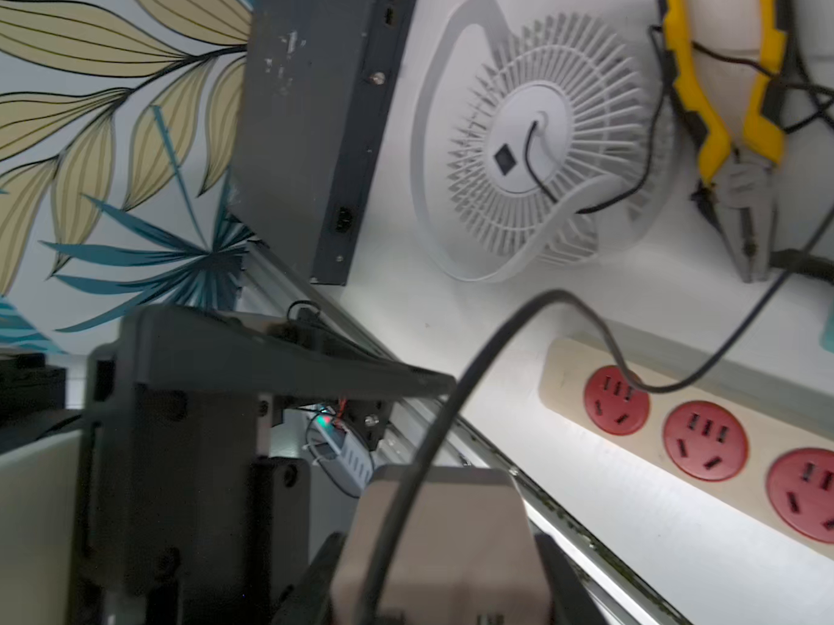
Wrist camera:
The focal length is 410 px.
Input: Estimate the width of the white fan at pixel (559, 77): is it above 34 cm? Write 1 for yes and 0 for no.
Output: 0
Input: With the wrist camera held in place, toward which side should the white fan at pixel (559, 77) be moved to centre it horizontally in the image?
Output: left
